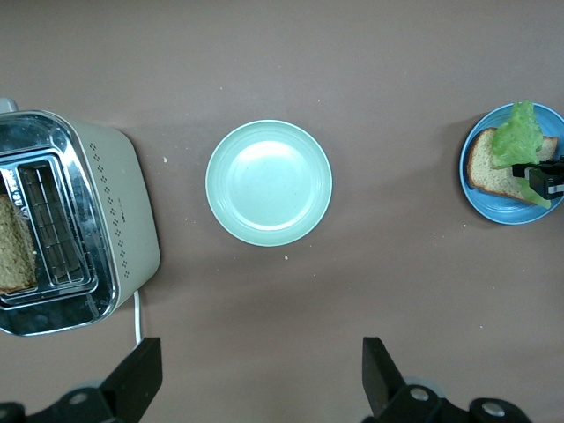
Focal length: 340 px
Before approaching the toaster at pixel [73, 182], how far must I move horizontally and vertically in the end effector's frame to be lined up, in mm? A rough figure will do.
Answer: left 220 / up 79
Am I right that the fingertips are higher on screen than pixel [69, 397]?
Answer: yes
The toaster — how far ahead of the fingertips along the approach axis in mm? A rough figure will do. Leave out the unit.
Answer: 212
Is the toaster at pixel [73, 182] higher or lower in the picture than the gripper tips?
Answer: higher
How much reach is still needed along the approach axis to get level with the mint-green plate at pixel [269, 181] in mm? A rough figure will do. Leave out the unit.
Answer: 399
